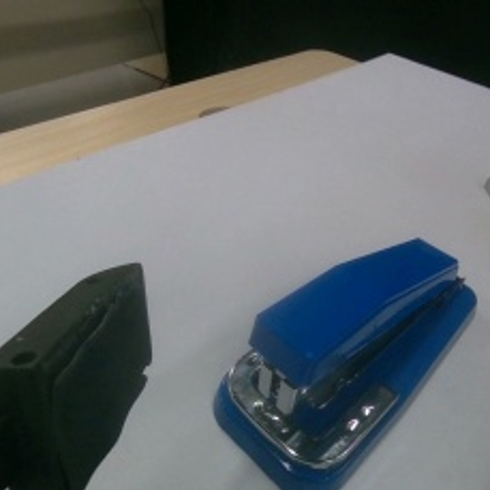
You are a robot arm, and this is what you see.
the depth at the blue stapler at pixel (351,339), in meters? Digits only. 0.147
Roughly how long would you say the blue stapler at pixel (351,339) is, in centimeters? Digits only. 11.4
